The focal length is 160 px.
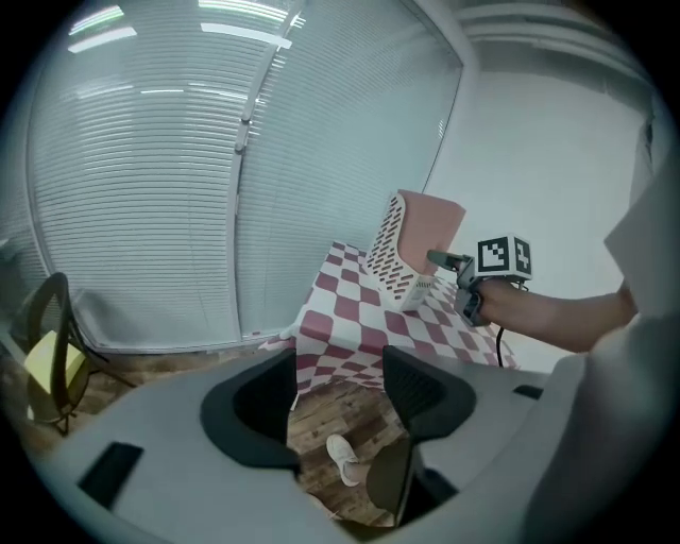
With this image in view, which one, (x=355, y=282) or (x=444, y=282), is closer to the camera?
(x=355, y=282)

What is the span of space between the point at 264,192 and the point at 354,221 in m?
0.485

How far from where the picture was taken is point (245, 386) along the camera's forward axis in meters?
0.049

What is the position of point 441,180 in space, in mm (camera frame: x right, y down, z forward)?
(742, -679, 979)

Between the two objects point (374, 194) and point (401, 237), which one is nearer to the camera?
point (401, 237)

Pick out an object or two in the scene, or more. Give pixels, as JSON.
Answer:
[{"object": "white shoe", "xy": [343, 459]}]

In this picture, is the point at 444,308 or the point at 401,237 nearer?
the point at 401,237

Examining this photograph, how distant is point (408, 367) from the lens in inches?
2.66

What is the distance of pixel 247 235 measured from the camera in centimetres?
63.3

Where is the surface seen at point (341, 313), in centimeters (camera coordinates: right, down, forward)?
(0.1, 9.9, 36.7)

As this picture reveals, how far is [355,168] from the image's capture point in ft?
2.298

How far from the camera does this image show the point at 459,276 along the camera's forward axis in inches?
10.01

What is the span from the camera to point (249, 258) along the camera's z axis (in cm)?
69.3

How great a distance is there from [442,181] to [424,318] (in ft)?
3.599

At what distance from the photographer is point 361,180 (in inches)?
29.55

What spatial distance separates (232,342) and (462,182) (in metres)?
1.915

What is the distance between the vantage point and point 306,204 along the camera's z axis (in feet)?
2.278

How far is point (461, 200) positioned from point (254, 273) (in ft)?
4.670
